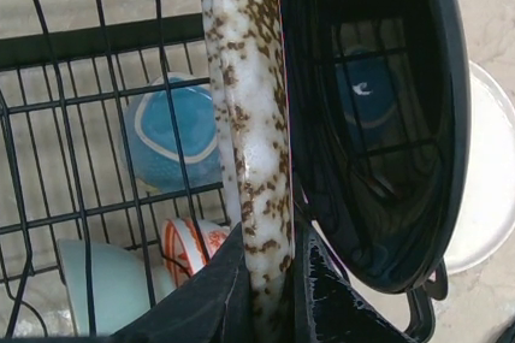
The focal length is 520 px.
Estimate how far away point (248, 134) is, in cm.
10.8
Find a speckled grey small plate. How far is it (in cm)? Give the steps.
Pixel: (247, 60)
Opposite edges: (219, 145), (289, 137)
Apparent span = sqrt((289 - 219)^2 + (145 - 137)^2) = 70 px
Real span ≈ 1.6 cm
Depth = focal length * real span / apparent span = 520 * 1.6 / 70 = 11.9 cm
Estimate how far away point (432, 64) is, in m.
0.129
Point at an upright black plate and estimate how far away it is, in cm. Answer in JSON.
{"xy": [367, 74], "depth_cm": 15.9}
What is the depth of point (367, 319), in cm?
8.1
